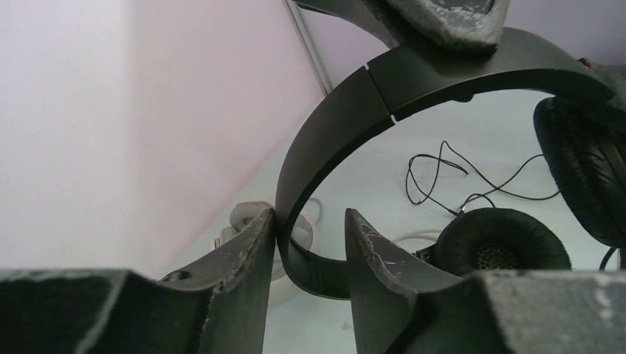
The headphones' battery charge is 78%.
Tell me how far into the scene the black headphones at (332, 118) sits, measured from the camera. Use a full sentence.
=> The black headphones at (332, 118) sit 107 mm from the camera.
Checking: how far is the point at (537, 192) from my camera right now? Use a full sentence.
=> In this image, the depth of the point at (537, 192) is roughly 466 mm.
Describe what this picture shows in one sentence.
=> A dark gripper closes around the curved band of black headphones above a pale surface, with a thin black cable lying behind them.
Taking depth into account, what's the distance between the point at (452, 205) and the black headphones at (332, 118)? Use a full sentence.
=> From the point at (452, 205) to the black headphones at (332, 118) it is 461 mm.
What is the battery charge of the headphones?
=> 78%
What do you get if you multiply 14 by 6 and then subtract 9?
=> The result is 75.
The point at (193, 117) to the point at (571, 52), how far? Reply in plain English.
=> Straight-line distance, the point at (193, 117) to the point at (571, 52): 794 mm.
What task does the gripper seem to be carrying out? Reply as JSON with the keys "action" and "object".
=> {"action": "grasping", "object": "black headphones"}
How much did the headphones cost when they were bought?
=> Can't tell from the photo
